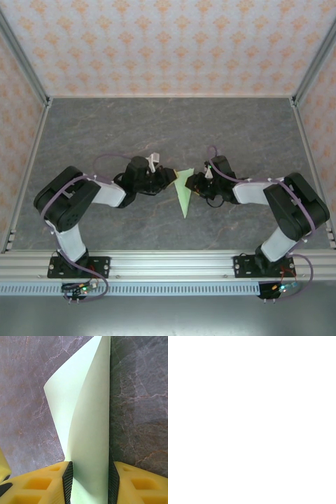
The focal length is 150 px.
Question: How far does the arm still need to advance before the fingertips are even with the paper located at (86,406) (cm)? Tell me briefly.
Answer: Approx. 0.5cm.

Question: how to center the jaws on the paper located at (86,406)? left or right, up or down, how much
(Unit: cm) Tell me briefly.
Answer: That's 0.3cm to the left and 4.0cm up.

